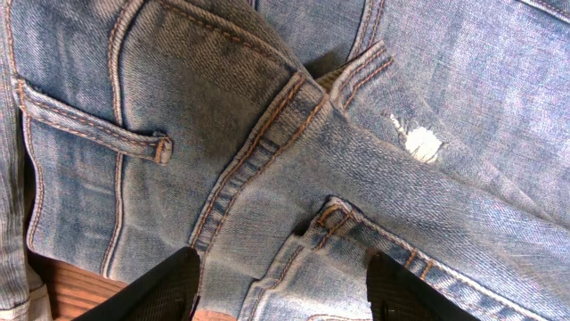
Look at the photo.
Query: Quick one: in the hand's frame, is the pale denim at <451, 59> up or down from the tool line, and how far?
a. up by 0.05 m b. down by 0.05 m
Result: a.
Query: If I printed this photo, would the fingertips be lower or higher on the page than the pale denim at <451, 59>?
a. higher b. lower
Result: b.
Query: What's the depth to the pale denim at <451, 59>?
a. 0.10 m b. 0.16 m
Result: b.
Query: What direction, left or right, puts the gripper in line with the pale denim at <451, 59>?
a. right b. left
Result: a.
